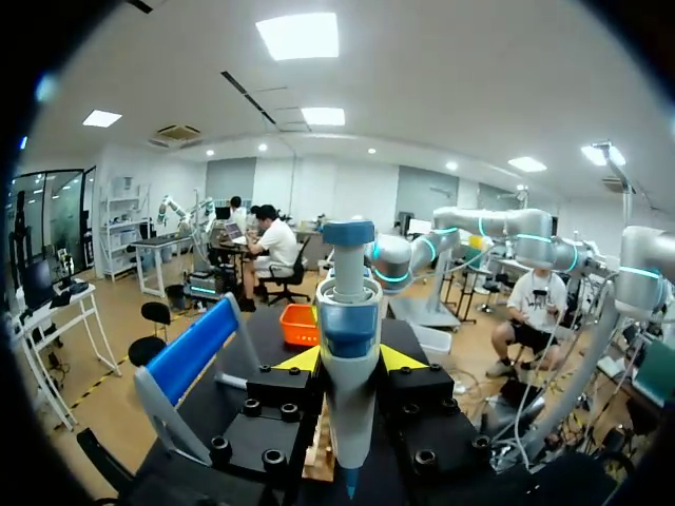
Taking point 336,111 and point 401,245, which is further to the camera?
point 336,111

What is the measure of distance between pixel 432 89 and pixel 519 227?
2.15 meters

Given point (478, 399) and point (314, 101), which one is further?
point (314, 101)

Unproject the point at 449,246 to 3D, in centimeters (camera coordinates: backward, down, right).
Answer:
(-85.4, -7.2, 41.9)

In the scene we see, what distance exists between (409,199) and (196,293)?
5105 millimetres

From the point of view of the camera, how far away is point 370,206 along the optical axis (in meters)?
5.46

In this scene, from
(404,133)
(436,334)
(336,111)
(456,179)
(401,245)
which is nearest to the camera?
(401,245)

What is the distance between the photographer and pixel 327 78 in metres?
1.75

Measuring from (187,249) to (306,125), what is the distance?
3.95 m

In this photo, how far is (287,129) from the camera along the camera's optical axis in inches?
131.53

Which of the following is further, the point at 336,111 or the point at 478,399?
the point at 336,111

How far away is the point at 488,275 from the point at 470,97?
2197 millimetres

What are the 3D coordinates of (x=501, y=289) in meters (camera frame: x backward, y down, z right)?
(-3.301, 0.461, 2.737)

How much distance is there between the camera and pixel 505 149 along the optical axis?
2742mm

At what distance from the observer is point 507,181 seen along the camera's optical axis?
4.37m

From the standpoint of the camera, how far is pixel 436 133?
9.775ft

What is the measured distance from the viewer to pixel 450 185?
17.589 ft

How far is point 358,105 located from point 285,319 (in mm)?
2855

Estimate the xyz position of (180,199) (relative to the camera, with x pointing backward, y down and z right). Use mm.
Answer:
(-4426, -1648, -4307)

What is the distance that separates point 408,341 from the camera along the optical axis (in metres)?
0.81

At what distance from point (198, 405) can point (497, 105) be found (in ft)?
10.61

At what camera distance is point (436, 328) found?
2.45m

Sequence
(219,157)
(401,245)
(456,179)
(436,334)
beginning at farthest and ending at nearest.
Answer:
(456,179)
(219,157)
(436,334)
(401,245)
